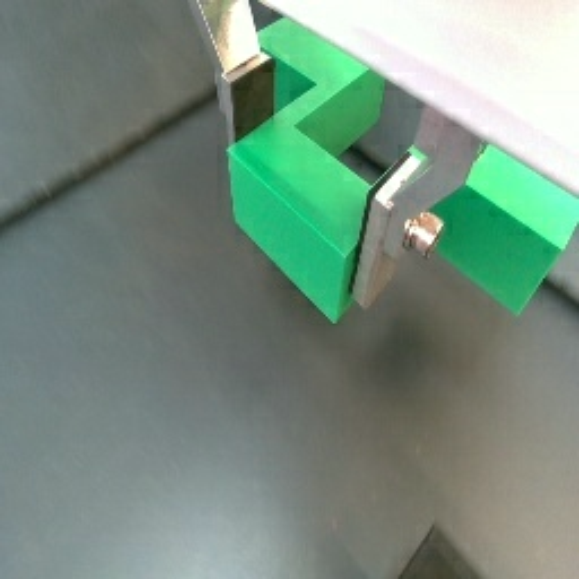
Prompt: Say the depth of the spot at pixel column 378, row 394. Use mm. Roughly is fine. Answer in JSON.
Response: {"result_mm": 179}

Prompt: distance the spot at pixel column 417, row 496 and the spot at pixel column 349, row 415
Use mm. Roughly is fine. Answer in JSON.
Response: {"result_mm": 39}

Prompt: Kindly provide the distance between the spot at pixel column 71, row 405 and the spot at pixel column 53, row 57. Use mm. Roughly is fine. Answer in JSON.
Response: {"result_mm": 187}

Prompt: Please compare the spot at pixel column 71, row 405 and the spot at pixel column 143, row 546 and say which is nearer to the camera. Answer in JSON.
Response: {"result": "spot at pixel column 143, row 546"}

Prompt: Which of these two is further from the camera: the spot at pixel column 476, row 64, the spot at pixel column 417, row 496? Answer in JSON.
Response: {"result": "spot at pixel column 417, row 496"}

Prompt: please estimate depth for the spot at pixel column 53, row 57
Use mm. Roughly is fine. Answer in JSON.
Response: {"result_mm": 245}

